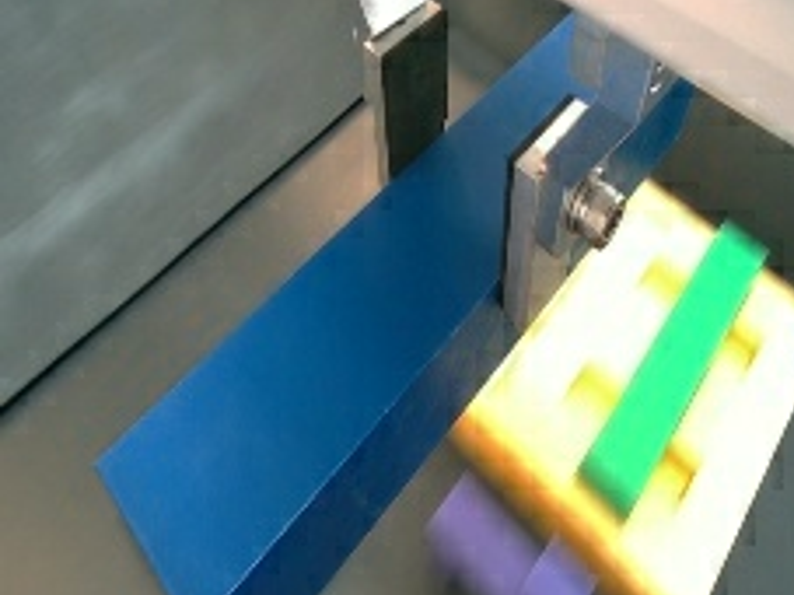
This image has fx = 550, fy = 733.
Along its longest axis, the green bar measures 203 millimeters.
